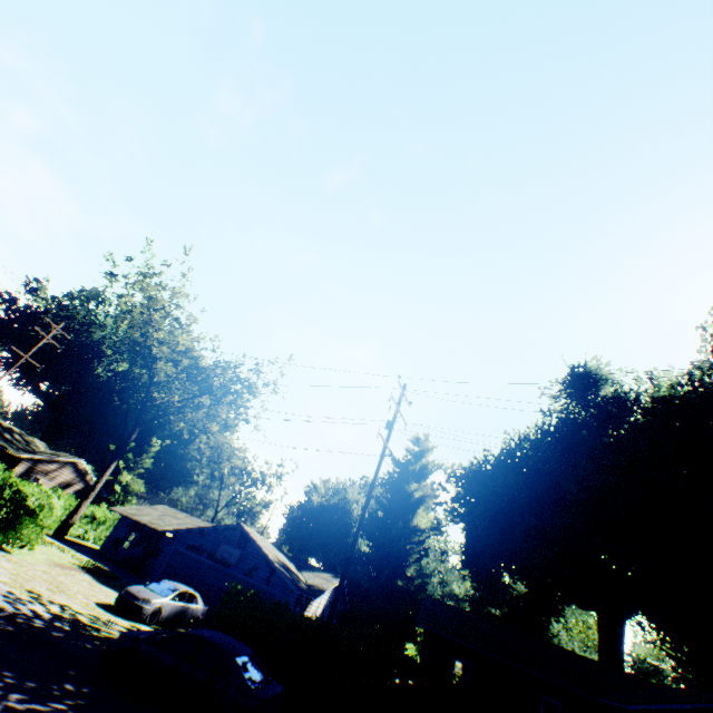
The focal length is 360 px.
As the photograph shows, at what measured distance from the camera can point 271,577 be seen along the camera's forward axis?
23.3m

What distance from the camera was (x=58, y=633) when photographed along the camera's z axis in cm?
1060

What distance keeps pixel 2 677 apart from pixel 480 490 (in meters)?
30.5

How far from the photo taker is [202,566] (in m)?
24.5

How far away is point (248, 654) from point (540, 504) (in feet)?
99.0

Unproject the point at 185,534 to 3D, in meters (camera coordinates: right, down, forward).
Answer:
(-12.52, 13.01, 26.11)

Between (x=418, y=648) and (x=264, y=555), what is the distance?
41.5 metres

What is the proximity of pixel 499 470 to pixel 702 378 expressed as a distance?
53.8 ft

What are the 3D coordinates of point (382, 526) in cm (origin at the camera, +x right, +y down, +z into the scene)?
(301, 1952, 4097)

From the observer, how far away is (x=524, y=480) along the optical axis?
104 feet

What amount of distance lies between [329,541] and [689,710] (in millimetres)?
42915

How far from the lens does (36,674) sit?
790cm

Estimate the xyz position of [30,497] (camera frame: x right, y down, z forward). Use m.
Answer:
(-16.81, 7.27, 18.39)

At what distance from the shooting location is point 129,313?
132 ft

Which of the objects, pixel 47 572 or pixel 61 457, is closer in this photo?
pixel 47 572

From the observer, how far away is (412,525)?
133 ft

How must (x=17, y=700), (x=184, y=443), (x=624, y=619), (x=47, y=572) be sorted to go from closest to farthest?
(x=17, y=700) → (x=47, y=572) → (x=624, y=619) → (x=184, y=443)

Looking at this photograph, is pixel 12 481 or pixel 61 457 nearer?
pixel 12 481

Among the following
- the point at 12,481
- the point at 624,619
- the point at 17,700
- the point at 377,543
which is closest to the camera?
the point at 17,700

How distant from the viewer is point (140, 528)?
32250 mm

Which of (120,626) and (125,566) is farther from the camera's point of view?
(125,566)

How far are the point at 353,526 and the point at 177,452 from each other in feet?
118

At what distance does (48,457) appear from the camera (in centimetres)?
3772
